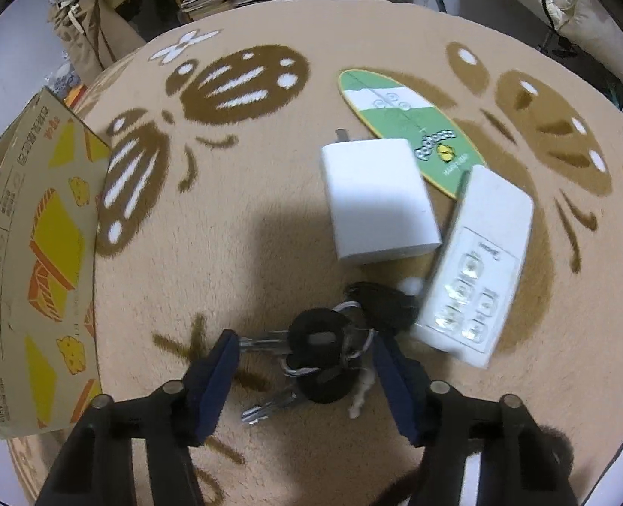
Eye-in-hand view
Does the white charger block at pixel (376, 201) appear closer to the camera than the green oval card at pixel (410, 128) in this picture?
Yep.

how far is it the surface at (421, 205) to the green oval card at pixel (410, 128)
6.8 cm.

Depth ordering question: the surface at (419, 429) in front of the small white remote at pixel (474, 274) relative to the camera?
Yep.

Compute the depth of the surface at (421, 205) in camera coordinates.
12.0 cm.

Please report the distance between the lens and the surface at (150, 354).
13.6 cm.

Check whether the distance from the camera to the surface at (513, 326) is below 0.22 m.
Yep.

